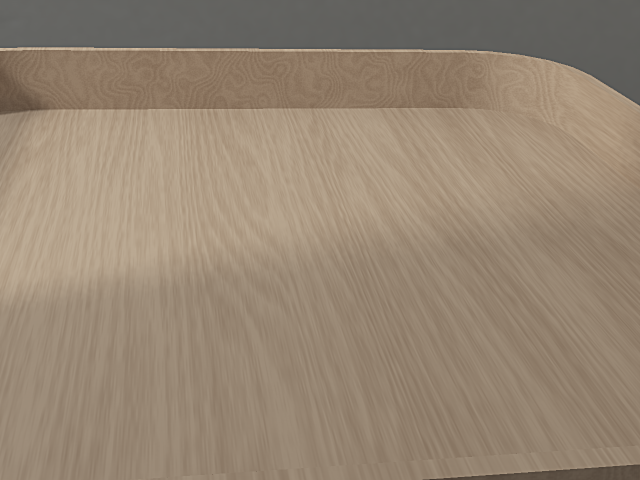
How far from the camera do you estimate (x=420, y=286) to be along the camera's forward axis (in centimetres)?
26.4

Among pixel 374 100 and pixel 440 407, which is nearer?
pixel 440 407

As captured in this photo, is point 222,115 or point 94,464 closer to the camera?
point 94,464

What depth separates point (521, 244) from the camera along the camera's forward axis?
0.293 m

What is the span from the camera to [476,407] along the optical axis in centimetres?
21.0

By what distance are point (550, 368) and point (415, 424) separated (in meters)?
0.044

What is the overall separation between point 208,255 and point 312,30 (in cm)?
33.9

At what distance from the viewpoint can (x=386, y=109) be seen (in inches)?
16.64

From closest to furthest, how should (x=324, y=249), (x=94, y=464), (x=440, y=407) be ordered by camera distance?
1. (x=94, y=464)
2. (x=440, y=407)
3. (x=324, y=249)

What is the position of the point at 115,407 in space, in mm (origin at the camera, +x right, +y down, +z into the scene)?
(-46, 37, 204)

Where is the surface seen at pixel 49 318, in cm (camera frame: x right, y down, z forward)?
(-7.0, 2.0, 23.8)

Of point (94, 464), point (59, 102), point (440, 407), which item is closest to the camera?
point (94, 464)

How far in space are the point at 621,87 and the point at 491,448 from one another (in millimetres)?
341

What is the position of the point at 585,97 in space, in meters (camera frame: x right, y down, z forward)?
(0.111, -0.060, 0.385)

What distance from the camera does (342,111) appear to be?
1.367ft

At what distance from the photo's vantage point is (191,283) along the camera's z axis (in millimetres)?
259

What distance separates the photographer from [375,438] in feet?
0.650

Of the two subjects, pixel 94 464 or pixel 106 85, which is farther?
pixel 106 85

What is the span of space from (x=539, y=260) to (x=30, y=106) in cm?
23.4

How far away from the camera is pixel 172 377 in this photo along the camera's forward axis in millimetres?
216

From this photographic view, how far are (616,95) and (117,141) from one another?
0.652 ft

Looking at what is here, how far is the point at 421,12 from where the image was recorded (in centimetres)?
65.5

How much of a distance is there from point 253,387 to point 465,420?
4.9cm
